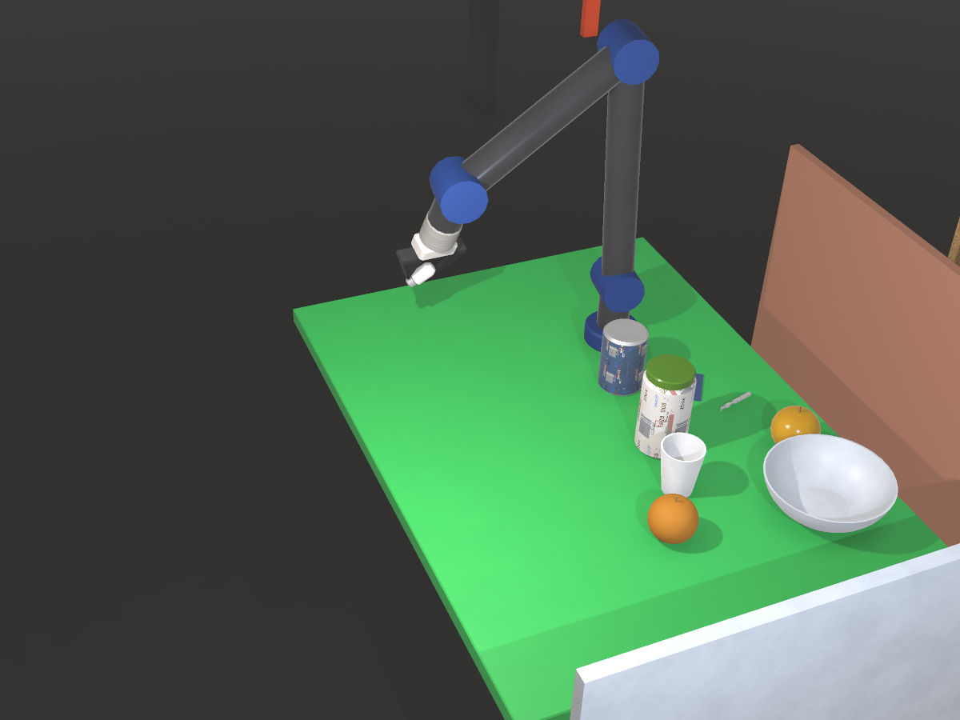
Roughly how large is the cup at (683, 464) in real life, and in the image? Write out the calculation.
Real size ≈ 9.3 cm
Opposite edges: (683, 433), (683, 495)
Apparent size = 495 - 433 = 62 px
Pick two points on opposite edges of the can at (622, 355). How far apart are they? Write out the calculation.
Real size ≈ 12.7 cm
Opposite edges: (618, 395), (627, 319)
Apparent size = √((627 - 618)² + (395 - 319)²) = 77 px
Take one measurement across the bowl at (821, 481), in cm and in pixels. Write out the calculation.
Real size ≈ 19.1 cm
Opposite edges: (764, 462), (892, 504)
Apparent size = √((892 - 764)² + (504 - 462)²) = 135 px
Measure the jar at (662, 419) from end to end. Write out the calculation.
Real size ≈ 16.4 cm
Opposite edges: (656, 458), (673, 355)
Apparent size = √((673 - 656)² + (458 - 355)²) = 104 px
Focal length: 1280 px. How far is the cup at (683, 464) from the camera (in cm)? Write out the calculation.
Distance = focal length · real size / apparent size = 1280 · 9.3 / 62 = 192.0 cm
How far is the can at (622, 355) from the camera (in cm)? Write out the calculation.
Distance = focal length · real size / apparent size = 1280 · 12.7 / 77 = 211.1 cm
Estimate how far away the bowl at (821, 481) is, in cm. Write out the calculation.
Distance = focal length · real size / apparent size = 1280 · 19.1 / 135 = 181.1 cm
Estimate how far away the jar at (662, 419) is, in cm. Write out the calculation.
Distance = focal length · real size / apparent size = 1280 · 16.4 / 104 = 201.8 cm
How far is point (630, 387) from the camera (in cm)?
210.0
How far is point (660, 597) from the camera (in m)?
1.759
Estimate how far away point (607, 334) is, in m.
2.064
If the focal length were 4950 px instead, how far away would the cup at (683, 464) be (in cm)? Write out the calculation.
Distance = focal length · real size / apparent size = 4950 · 9.3 / 62 = 742.5 cm
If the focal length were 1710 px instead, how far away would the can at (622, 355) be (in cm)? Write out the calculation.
Distance = focal length · real size / apparent size = 1710 · 12.7 / 77 = 282.0 cm
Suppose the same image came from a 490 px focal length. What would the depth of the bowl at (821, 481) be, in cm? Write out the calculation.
Distance = focal length · real size / apparent size = 490 · 19.1 / 135 = 69.3 cm
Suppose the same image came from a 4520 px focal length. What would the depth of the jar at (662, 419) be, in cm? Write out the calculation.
Distance = focal length · real size / apparent size = 4520 · 16.4 / 104 = 712.8 cm
